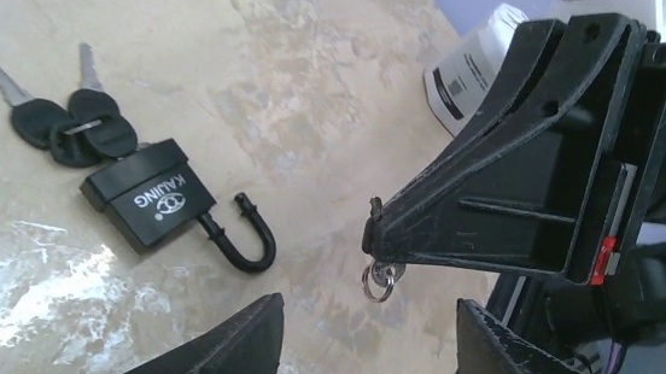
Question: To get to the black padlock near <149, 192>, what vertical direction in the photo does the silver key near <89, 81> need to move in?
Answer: Down

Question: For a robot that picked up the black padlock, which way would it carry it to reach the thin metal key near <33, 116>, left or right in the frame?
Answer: Left

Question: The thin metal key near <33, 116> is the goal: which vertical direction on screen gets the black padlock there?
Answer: Up

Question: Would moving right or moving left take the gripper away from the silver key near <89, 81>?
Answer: Right

